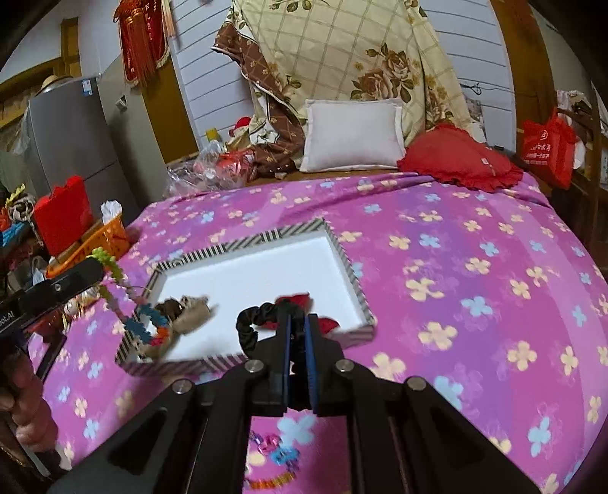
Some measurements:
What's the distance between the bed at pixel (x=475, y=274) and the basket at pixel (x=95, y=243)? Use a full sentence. distance from the bed at pixel (x=475, y=274) to the basket at pixel (x=95, y=243) is roughly 86.2 centimeters
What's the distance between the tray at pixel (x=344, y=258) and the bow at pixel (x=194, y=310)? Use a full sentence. distance from the tray at pixel (x=344, y=258) to the bow at pixel (x=194, y=310) is roughly 21.3 centimeters
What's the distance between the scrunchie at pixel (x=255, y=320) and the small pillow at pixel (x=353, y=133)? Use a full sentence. distance from the scrunchie at pixel (x=255, y=320) to the small pillow at pixel (x=353, y=133) is roughly 85.2 centimeters
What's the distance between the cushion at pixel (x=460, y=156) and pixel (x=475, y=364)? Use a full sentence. distance from the cushion at pixel (x=460, y=156) to pixel (x=475, y=364) is roughly 58.4 centimeters
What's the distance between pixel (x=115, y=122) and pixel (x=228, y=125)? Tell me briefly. distance from pixel (x=115, y=122) to pixel (x=228, y=125) is roughly 113.6 centimeters
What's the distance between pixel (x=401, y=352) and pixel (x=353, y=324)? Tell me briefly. distance from pixel (x=401, y=352) to pixel (x=353, y=324) is roughly 6.4 centimeters
